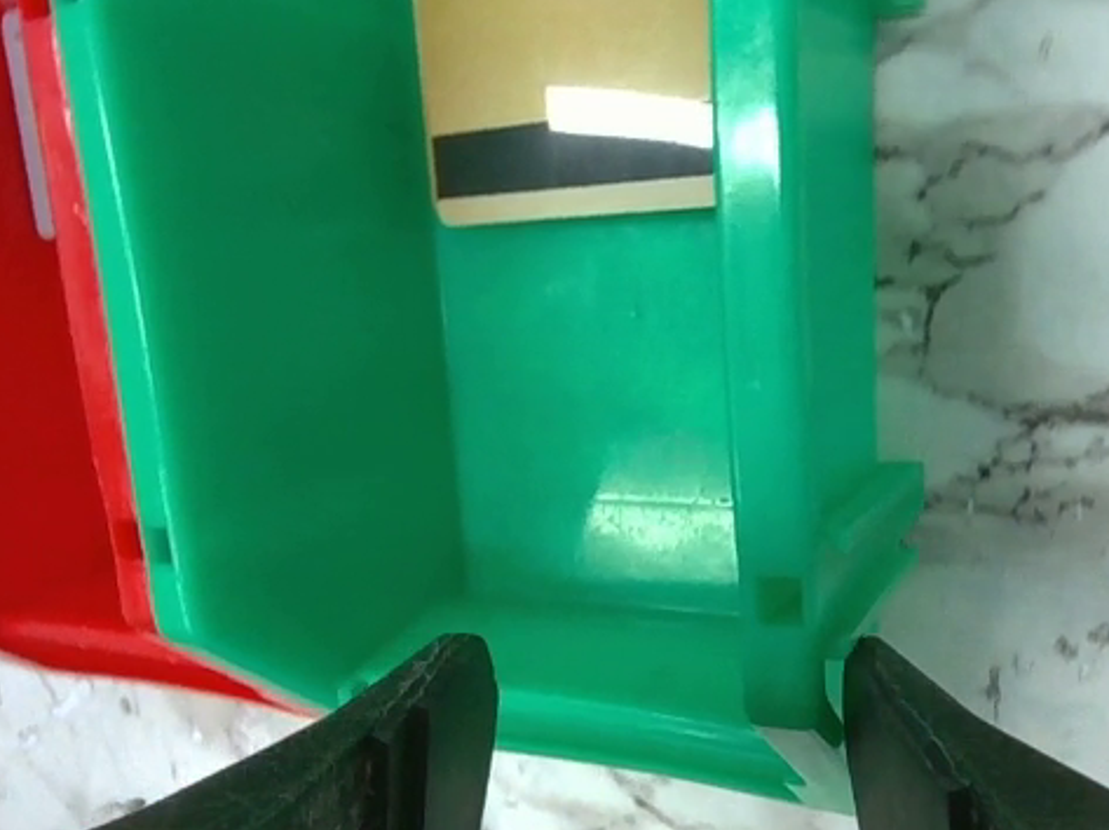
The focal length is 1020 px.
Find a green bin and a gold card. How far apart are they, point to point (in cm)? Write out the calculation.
Green bin: pixel (287, 381), depth ≈ 18.9 cm
Gold card: pixel (568, 87), depth ≈ 19.6 cm
Difference across the image ≈ 7.7 cm
Depth difference = 19.6 - 18.9 = 0.7 cm
Total distance = sqrt(difference across the image^2 + depth difference^2) = sqrt(7.7^2 + 0.7^2) = 7.7 cm
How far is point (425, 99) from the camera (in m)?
0.209
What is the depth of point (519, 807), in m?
0.261
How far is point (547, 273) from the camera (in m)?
0.214
